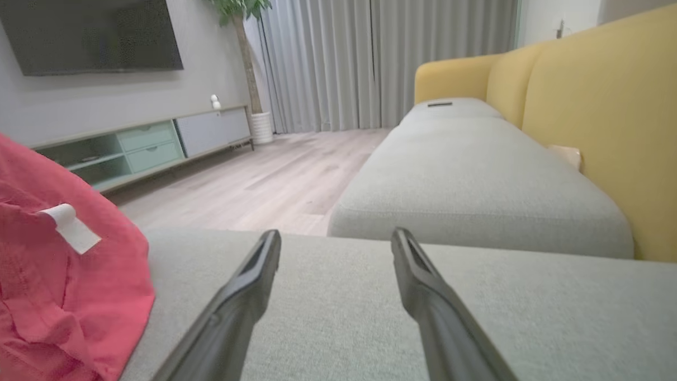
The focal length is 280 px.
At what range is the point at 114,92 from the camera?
6.880 ft

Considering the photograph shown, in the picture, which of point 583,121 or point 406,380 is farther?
point 583,121

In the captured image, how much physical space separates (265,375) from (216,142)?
2.735 meters

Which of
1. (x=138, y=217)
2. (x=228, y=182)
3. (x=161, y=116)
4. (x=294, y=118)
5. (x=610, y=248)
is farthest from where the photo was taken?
(x=294, y=118)

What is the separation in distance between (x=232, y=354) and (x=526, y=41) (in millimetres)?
3247

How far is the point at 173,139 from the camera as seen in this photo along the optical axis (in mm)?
2197

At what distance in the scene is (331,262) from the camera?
33.4cm

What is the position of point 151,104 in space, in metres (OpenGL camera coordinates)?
(-1.621, 0.748, -2.403)

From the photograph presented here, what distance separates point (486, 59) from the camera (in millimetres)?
2411

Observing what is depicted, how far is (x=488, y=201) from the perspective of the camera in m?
0.524

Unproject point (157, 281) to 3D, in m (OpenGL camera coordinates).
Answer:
(-0.225, -0.112, -0.327)

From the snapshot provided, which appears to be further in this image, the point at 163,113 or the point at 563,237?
the point at 163,113

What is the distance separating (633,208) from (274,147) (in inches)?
121.61

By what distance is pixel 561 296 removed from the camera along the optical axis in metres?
0.245

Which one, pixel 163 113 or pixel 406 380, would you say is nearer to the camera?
pixel 406 380

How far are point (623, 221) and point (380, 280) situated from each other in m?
0.487

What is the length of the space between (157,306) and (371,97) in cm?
368.1

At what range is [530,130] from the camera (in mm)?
1205

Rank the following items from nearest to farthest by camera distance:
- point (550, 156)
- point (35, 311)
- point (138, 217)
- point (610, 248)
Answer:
point (35, 311), point (610, 248), point (550, 156), point (138, 217)

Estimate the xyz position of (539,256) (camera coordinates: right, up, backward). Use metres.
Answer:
(0.237, -0.078, -0.319)

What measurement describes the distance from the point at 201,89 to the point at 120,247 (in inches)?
122.10

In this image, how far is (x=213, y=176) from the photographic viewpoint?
2.305m

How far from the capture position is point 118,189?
2.232m
